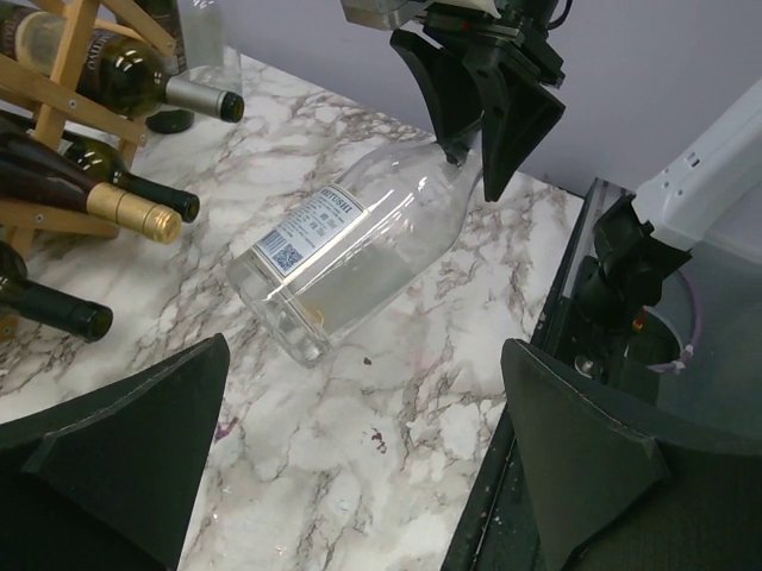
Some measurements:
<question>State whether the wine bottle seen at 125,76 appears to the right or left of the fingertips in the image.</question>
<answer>Left.</answer>
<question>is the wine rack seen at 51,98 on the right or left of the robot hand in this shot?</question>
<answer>Left.</answer>
